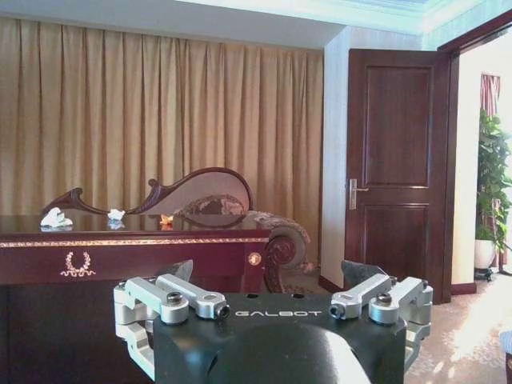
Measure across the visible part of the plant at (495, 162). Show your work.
Actual span ≈ 118.5 cm
Opposite edges: (492, 239), (497, 116)
Span in pixels = √((497 − 492)² + (239 − 116)²) = 123 px
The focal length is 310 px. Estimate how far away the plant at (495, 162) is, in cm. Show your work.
Depth = focal length × actual span ÷ span in pixels = 310 × 118.5 ÷ 123 = 298.7 cm
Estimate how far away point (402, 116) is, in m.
2.439
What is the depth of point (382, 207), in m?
2.452
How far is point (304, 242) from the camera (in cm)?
183.3
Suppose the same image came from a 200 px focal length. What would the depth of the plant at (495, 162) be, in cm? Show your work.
Depth = focal length × actual span ÷ span in pixels = 200 × 118.5 ÷ 123 = 192.7 cm
